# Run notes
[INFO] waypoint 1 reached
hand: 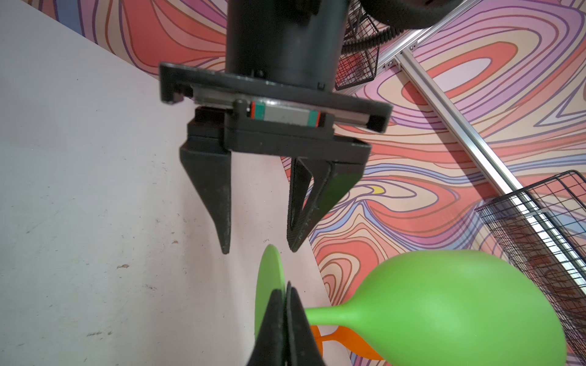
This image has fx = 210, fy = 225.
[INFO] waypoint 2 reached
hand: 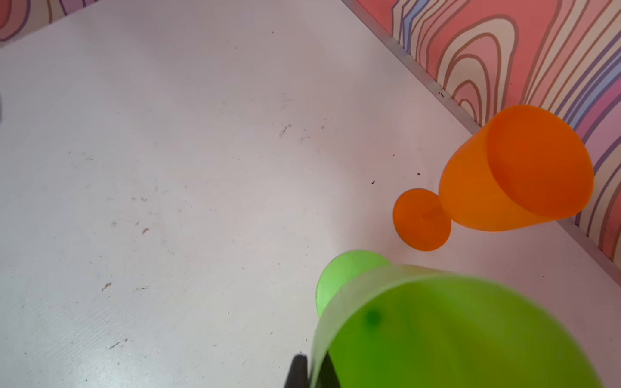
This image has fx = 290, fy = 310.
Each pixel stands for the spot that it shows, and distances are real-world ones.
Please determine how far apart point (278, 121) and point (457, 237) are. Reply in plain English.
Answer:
I'd say 26.7 centimeters.
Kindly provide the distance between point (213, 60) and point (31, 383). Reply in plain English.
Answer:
Somewhere around 39.0 centimeters.
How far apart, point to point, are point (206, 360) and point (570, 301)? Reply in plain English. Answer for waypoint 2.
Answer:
Somewhere around 43.1 centimeters.
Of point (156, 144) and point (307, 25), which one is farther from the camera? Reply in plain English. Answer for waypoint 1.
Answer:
Point (156, 144), I'd say.
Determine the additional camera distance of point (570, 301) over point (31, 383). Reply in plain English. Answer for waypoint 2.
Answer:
By about 9.0 centimeters.
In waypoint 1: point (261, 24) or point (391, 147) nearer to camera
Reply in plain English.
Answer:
Point (261, 24) is nearer.
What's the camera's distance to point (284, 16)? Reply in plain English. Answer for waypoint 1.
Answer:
It's roughly 7.7 centimeters from the lens.
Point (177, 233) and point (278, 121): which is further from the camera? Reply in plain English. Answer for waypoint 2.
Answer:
Probably point (278, 121).
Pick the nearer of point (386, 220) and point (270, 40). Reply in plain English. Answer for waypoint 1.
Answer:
It looks like point (270, 40) is nearer.
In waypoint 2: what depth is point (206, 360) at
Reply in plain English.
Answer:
28.8 centimeters from the camera.
